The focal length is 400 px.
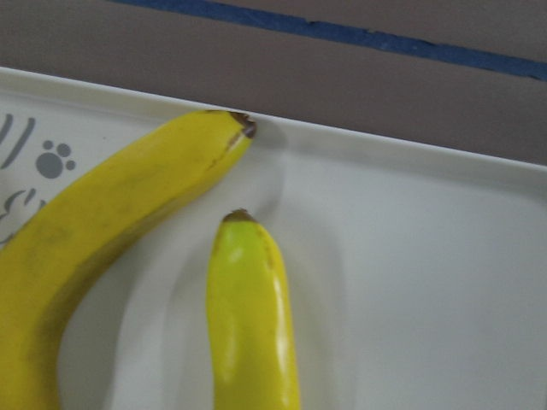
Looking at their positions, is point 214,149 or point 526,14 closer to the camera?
point 214,149

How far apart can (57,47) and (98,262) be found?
0.119 meters

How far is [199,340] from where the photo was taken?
187 mm

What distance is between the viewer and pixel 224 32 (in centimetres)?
20.7

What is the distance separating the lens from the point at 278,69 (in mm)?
204

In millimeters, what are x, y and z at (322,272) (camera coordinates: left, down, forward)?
(-23, 31, 190)

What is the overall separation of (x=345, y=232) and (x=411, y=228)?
0.104 ft

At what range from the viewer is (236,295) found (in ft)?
0.519

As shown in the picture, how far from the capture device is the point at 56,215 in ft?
0.541

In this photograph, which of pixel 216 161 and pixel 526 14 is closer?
pixel 216 161

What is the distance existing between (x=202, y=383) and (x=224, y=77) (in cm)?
15.0

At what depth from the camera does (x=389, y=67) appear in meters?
0.203

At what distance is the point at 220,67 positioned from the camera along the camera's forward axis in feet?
0.671

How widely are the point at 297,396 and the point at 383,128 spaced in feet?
0.428

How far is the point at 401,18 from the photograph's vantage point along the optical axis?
0.676 ft

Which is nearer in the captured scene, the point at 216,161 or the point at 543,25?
the point at 216,161

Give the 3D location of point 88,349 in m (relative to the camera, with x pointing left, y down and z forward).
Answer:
(0.088, 0.067, 0.188)

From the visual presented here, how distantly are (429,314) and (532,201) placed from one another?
74mm

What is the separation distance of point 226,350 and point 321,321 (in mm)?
52

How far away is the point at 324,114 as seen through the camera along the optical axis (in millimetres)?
201

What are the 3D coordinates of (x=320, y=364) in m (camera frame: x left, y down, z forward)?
(-0.022, 0.073, 0.185)
